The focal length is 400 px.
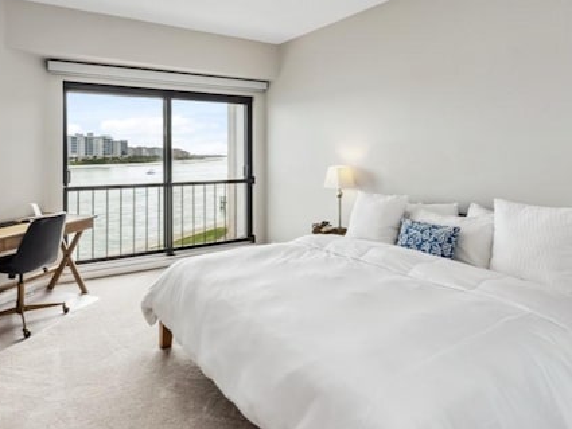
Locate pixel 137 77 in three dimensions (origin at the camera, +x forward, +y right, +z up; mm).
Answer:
(3972, -1587, 1471)

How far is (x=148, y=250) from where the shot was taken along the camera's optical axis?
14.9ft

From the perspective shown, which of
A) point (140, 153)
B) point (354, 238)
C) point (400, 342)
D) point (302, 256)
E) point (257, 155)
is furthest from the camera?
point (257, 155)

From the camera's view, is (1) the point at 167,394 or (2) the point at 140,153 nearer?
(1) the point at 167,394

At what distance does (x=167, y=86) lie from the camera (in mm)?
4264

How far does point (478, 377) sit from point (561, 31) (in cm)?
236

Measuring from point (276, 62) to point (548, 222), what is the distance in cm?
347

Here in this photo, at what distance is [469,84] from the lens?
3141 mm

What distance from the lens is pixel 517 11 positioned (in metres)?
2.81

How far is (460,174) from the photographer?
3.28 meters

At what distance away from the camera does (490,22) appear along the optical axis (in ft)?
9.70

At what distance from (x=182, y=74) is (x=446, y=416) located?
403 centimetres

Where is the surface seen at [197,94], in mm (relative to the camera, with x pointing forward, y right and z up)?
(4610, -1085, 1460)

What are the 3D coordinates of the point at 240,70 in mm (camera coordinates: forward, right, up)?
(4530, -550, 1713)

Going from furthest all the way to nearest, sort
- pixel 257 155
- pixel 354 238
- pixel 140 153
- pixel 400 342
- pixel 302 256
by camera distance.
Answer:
pixel 257 155
pixel 140 153
pixel 354 238
pixel 302 256
pixel 400 342

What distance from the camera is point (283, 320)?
5.70ft

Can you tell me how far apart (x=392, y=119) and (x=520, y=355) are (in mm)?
2542

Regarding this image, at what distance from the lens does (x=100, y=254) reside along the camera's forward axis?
4.28m

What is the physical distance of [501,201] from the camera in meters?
2.75

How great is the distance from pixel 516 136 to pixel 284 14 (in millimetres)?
2265

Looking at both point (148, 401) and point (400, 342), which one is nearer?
point (400, 342)

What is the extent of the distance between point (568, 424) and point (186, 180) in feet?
13.1

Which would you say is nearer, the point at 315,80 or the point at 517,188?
the point at 517,188
